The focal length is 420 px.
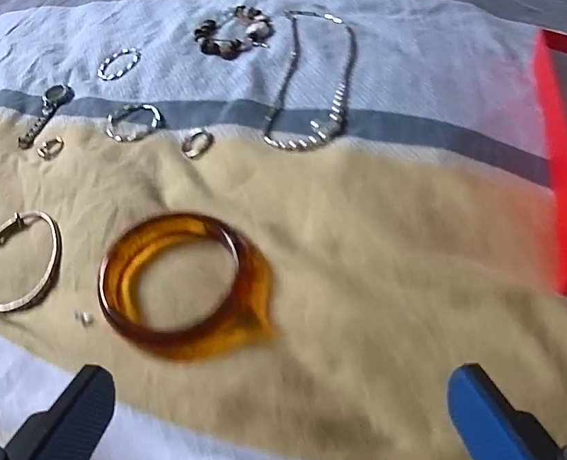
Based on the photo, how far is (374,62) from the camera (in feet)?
0.917

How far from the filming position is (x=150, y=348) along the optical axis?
0.175 meters

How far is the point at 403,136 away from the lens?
234mm

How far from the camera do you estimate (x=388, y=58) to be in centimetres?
28.3

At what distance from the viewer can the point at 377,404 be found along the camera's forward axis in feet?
0.515

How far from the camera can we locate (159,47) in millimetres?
328

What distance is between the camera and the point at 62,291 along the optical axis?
0.666 ft

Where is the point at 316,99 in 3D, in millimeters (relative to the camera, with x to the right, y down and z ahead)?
(21, -85, 263)

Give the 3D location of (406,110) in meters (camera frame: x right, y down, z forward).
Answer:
(0.076, -0.075, 0.247)

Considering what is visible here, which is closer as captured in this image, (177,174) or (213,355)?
(213,355)

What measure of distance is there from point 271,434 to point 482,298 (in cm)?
10.8

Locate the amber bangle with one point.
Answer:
[179, 297]

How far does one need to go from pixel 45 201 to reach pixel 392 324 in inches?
8.72

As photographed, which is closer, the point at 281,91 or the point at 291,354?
the point at 291,354

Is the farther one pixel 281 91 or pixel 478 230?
pixel 281 91

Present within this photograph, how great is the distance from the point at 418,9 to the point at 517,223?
0.232 meters

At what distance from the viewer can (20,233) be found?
23.3 cm

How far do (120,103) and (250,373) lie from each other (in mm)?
231
